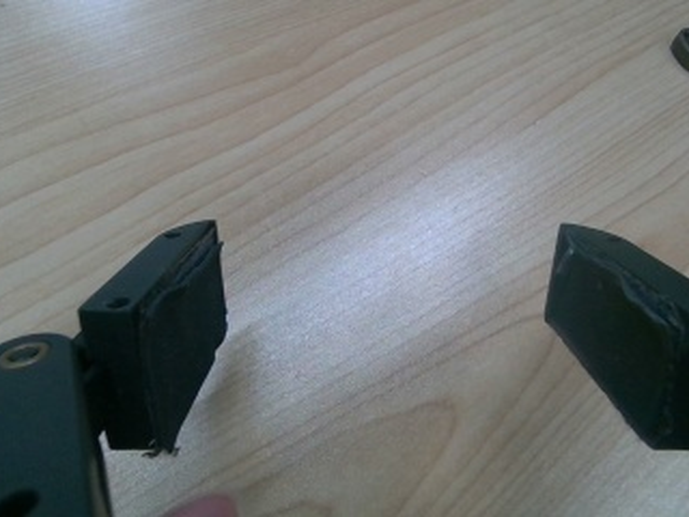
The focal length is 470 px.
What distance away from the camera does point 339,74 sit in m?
0.170

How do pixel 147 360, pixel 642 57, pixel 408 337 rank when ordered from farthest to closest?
pixel 642 57 > pixel 408 337 > pixel 147 360

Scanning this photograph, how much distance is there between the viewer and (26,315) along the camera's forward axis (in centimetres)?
12.2

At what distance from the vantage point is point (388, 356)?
0.398 ft

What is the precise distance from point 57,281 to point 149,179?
1.53 inches

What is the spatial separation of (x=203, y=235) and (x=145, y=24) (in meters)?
0.126

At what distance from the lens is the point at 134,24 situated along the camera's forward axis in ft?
0.581

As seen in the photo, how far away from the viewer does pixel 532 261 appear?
0.137m

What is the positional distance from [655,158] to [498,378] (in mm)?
102

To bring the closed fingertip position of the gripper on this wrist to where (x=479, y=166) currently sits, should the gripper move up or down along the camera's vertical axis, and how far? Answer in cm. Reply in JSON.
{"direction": "up", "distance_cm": 2.6}

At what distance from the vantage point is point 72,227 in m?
0.134

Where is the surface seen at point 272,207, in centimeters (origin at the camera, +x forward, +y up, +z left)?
(14.1, 1.5, 2.2)

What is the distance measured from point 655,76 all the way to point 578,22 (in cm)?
3.9

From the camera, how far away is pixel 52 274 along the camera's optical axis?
0.127 meters

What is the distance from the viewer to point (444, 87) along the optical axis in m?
0.170

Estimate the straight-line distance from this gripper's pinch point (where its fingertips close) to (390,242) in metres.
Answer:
0.031

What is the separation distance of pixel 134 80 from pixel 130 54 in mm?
14

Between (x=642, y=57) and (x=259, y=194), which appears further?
(x=642, y=57)

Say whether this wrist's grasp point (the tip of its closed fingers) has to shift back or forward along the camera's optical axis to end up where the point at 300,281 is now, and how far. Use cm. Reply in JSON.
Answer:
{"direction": "forward", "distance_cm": 2.3}

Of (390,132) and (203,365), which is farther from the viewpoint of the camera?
(390,132)

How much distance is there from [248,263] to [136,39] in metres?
0.104

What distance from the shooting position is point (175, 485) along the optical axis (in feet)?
0.344

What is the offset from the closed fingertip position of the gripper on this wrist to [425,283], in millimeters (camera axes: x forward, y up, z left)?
(24, -12, -15)

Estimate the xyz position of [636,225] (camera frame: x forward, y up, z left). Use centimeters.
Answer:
(14.5, 1.1, -9.2)

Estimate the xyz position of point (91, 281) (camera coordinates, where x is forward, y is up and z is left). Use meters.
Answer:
(0.127, -0.006, 0.068)

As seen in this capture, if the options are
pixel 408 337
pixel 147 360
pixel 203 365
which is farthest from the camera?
pixel 408 337

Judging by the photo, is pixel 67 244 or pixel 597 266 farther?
pixel 67 244
